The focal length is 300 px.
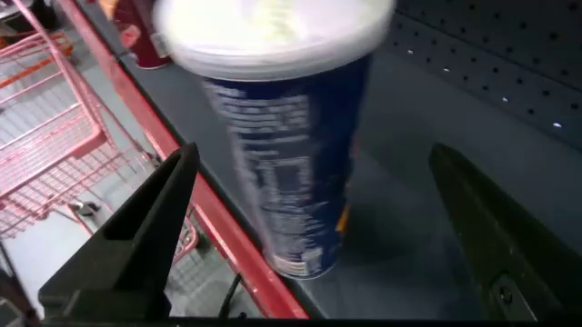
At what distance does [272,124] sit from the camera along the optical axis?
0.088 m

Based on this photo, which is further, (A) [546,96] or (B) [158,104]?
(B) [158,104]

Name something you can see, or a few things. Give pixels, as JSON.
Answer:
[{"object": "pink cart", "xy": [55, 155]}]

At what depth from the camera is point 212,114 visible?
0.342m

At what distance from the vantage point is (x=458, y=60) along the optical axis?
33.6 centimetres

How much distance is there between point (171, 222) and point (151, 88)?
333mm

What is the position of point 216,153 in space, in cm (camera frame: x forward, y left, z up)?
(30.6, 7.5, 1.0)

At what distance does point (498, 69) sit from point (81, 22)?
25.23 inches

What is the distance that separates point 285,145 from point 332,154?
0.020 meters

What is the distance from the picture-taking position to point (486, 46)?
0.308 meters

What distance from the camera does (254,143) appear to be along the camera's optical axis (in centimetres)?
9.8

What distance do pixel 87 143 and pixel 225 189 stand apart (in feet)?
1.627

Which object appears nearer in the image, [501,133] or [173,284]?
[501,133]

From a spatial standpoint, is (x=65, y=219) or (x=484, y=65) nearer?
(x=484, y=65)

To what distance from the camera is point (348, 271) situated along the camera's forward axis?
0.762 ft

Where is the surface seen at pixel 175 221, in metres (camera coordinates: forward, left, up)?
(0.098, 0.038, -0.019)

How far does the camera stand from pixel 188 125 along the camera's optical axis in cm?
33.2

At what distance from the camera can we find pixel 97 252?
2.84 inches
